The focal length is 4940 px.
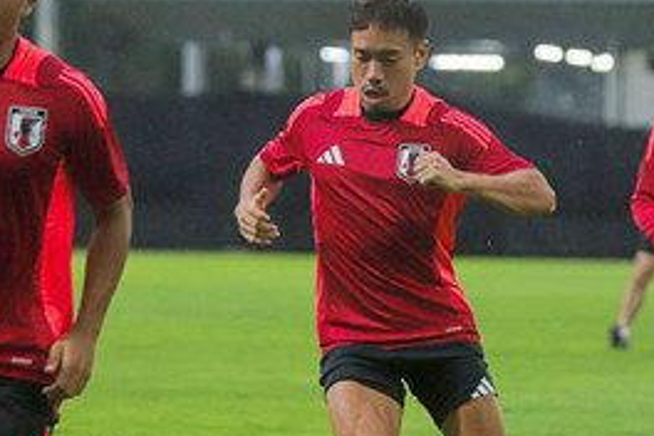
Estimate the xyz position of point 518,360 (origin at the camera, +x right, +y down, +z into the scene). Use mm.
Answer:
(1564, 1160, 40218)

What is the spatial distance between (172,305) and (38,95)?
41530mm

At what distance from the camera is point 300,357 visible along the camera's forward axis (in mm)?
40403

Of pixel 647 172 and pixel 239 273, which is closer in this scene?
pixel 647 172

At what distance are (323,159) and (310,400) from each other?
58.9 ft

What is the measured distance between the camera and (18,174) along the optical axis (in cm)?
1245

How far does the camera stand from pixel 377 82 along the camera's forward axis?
15.0 metres

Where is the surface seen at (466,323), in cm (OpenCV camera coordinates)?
(44, 33, 1544)

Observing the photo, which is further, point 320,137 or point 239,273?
point 239,273

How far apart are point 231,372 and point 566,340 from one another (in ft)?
26.7

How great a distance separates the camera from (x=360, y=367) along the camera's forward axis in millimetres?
15238

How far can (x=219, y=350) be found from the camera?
4176cm

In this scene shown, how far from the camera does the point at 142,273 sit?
68.4m

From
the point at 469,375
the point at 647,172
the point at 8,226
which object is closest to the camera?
the point at 8,226

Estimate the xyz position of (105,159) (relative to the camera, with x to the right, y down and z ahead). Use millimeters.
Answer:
(-568, -149, 12662)

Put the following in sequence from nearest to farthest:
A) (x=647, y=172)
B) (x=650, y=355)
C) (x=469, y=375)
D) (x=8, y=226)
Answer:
(x=8, y=226) < (x=469, y=375) < (x=647, y=172) < (x=650, y=355)

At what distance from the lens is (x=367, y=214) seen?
15.2m

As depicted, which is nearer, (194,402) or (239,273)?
(194,402)

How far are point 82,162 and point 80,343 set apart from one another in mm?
471

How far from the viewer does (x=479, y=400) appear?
15.2 meters

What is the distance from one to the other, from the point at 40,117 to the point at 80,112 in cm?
11

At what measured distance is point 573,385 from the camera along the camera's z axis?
3578 centimetres

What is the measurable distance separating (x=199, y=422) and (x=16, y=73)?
1762cm
